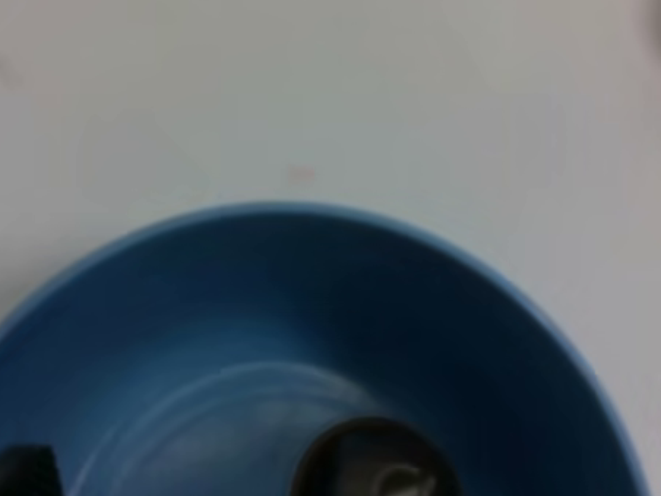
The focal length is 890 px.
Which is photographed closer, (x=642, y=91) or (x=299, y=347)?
(x=299, y=347)

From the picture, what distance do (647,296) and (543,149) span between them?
45 millimetres

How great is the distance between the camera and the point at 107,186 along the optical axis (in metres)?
0.209

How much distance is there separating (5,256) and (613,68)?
163 mm

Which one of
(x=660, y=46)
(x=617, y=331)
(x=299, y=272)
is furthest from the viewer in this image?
(x=660, y=46)

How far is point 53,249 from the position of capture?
7.96 inches

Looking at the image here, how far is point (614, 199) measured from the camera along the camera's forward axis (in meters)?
0.227

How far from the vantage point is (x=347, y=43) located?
23.3cm

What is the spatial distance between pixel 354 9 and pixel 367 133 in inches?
1.47

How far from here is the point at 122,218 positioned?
207 mm

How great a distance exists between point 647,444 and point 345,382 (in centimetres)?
7.0

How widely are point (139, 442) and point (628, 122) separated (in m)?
0.148

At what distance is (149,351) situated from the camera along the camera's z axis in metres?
0.189

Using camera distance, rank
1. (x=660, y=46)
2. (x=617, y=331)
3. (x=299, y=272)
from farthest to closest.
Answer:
(x=660, y=46) > (x=617, y=331) > (x=299, y=272)

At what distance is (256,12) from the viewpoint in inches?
9.18

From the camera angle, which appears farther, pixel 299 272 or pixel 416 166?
pixel 416 166

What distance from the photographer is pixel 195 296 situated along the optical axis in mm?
184

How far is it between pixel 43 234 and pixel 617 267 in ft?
0.450

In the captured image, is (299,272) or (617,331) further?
(617,331)

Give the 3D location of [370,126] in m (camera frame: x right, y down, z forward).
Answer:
(0.010, -0.031, 0.225)

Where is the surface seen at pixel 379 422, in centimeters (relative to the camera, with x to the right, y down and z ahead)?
(1.1, 3.8, 19.5)

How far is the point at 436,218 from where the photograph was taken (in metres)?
0.219

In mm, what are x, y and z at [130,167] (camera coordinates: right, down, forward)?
(-48, -19, 212)
